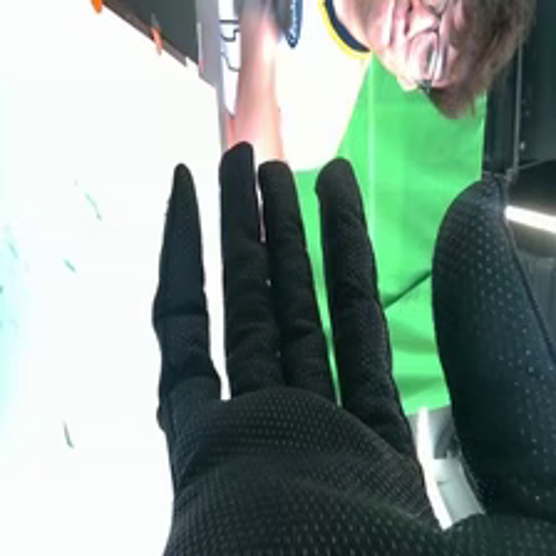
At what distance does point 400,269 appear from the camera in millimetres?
1503

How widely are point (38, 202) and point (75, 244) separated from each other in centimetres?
2.4

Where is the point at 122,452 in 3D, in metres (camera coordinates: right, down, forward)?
(-0.108, 0.068, 0.190)

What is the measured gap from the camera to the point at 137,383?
0.210m

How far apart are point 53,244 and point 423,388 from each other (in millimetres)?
1706

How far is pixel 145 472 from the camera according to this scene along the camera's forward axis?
0.216m

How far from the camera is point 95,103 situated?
174 mm

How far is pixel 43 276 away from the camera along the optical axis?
0.135 metres

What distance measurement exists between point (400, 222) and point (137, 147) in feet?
4.850

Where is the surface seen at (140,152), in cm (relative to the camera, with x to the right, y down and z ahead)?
(-11.2, -5.5, 22.2)

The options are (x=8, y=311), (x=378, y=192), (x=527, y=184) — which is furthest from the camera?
(x=527, y=184)

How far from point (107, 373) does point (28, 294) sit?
0.059 meters

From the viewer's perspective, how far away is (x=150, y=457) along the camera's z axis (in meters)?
0.223

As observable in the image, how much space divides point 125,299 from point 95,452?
0.060 m

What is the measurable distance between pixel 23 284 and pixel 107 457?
80 millimetres

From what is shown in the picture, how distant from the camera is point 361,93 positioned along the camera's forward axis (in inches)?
57.55

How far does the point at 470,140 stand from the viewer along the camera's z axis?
4.710ft

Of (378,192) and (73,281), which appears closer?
(73,281)

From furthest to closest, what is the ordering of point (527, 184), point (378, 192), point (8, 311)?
point (527, 184), point (378, 192), point (8, 311)

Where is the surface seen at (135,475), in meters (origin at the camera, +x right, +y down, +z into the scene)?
(-0.106, 0.082, 0.203)

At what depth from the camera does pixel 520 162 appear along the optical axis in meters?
2.674

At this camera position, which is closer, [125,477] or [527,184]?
[125,477]

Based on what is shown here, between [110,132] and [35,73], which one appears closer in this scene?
[35,73]
